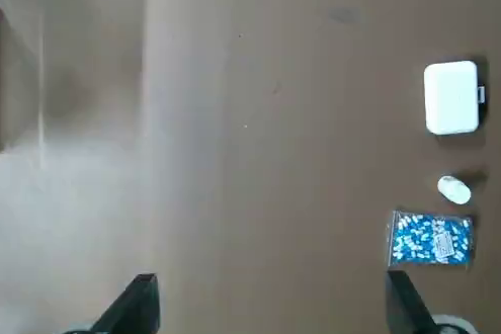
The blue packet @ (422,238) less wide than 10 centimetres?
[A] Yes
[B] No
[A] Yes
